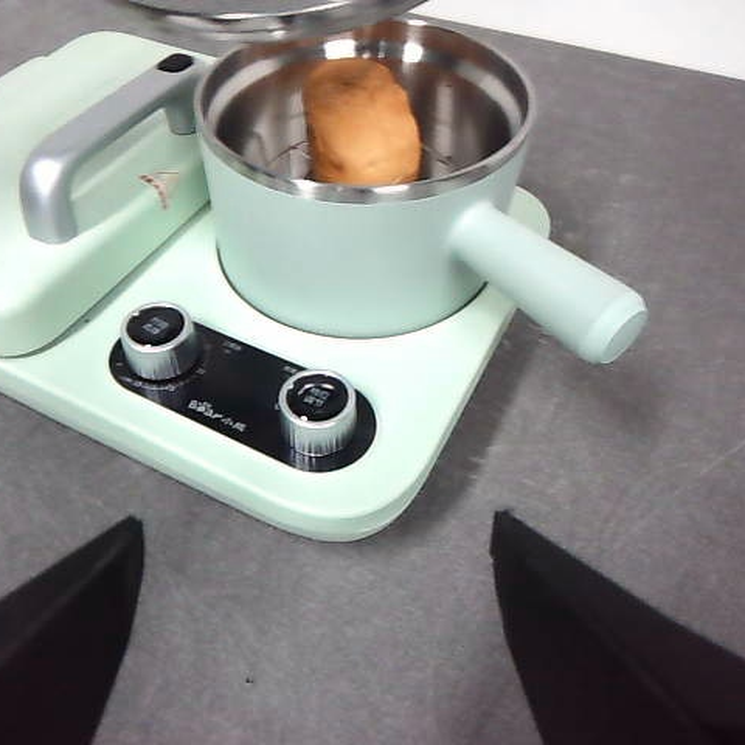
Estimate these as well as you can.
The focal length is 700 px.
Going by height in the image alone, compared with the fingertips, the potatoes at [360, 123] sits higher.
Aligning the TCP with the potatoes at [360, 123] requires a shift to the right.
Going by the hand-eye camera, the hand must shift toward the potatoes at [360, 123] up.
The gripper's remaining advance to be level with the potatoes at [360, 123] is 0.237 meters.
